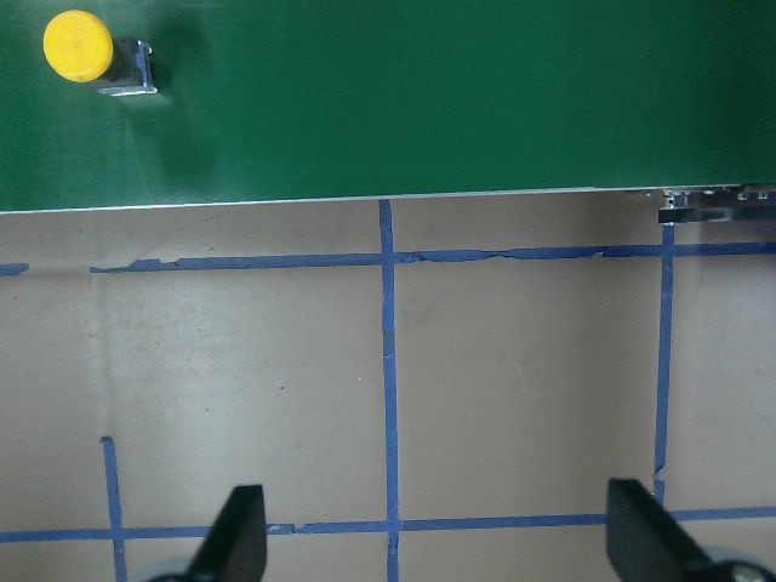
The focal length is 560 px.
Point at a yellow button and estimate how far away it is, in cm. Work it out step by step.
Position in the image: (76, 39)
Endpoints: (44, 46), (112, 46)
Apparent span = 112 - 44 = 68 px
Actual span ≈ 3.8 cm
Depth = focal length × actual span / apparent span = 560 × 3.8 / 68 = 31.3 cm
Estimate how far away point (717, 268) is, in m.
0.483
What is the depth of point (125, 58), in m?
0.361
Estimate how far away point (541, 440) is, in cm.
50.1
